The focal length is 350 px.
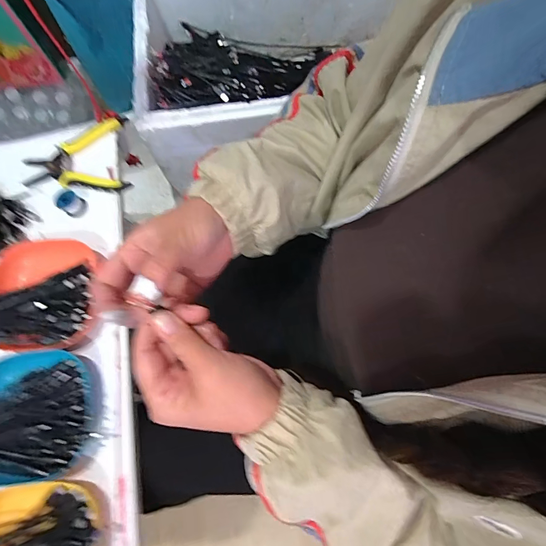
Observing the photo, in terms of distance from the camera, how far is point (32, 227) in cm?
48.8

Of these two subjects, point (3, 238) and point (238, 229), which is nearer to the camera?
point (238, 229)

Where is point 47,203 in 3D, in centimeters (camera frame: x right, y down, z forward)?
(-31.9, -9.8, 49.8)

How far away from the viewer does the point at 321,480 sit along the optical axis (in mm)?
232

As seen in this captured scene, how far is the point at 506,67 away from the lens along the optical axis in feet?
0.56

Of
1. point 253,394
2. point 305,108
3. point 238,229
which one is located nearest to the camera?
point 253,394

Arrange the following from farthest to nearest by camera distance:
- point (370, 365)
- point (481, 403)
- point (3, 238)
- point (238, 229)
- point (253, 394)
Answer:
point (3, 238) → point (238, 229) → point (370, 365) → point (253, 394) → point (481, 403)

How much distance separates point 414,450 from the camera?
0.22 meters

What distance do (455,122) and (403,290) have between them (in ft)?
0.36

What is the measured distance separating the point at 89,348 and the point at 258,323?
0.699 ft

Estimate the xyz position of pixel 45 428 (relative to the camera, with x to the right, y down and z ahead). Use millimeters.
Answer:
(-245, 167, 379)

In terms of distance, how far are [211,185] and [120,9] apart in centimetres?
64.9

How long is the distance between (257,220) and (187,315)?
0.348ft

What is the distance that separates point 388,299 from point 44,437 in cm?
38.1

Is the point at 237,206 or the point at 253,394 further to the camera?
the point at 237,206

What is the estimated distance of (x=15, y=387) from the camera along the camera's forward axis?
408 millimetres

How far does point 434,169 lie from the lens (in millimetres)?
219

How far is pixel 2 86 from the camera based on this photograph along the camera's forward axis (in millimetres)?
913

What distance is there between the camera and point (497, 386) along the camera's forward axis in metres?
0.18

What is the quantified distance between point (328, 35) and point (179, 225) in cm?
71.9

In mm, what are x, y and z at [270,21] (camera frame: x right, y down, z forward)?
(-6, -520, 728)

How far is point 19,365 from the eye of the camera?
0.42m

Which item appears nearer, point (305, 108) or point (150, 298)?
point (150, 298)
